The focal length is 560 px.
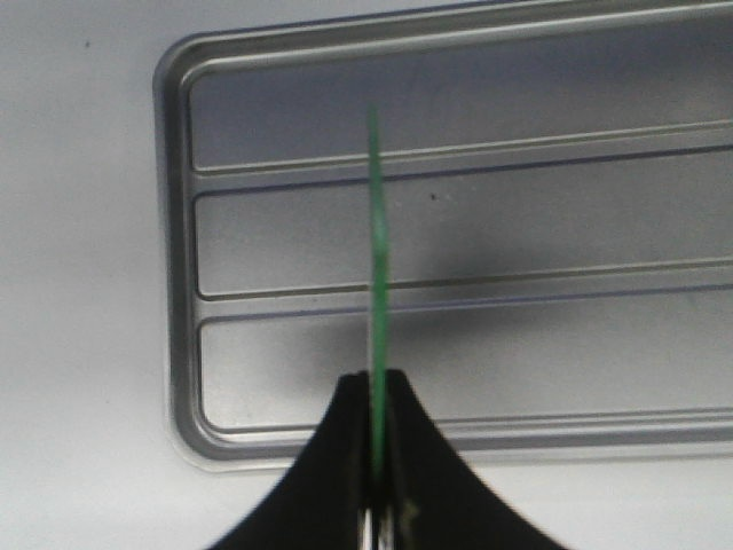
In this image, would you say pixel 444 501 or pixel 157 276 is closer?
pixel 444 501

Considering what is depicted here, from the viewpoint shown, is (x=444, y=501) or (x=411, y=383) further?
(x=411, y=383)

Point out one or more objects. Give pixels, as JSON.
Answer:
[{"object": "edge-on board", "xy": [376, 265]}]

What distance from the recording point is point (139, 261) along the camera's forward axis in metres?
0.198

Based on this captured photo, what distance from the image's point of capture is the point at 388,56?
19.8 cm

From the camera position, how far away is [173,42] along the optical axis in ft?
0.681

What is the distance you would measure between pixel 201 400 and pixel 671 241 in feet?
0.535

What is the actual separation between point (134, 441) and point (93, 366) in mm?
30

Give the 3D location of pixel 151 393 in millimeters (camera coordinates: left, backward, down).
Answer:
(75, -192, 45)

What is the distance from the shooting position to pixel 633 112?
0.188 m

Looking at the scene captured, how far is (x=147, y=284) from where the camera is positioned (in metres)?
0.197

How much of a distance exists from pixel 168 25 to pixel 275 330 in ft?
0.392

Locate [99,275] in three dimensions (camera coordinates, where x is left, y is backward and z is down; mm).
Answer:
(96, -199, 4)

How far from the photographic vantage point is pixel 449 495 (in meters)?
0.072

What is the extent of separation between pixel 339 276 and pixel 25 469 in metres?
0.126

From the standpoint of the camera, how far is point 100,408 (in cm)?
19.3

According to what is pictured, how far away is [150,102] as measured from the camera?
0.206 m

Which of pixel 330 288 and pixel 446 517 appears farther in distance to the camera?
pixel 330 288
